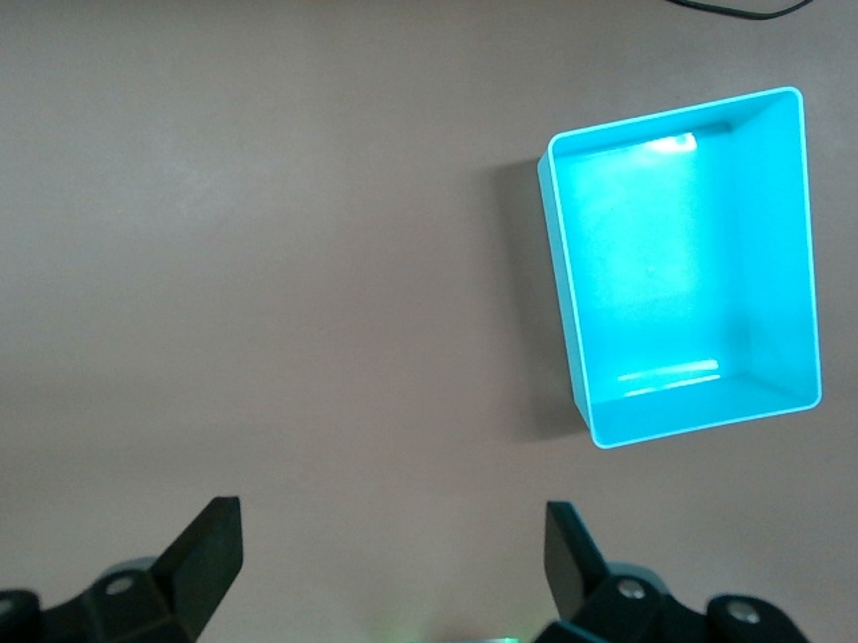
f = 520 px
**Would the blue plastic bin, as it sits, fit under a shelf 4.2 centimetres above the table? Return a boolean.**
False

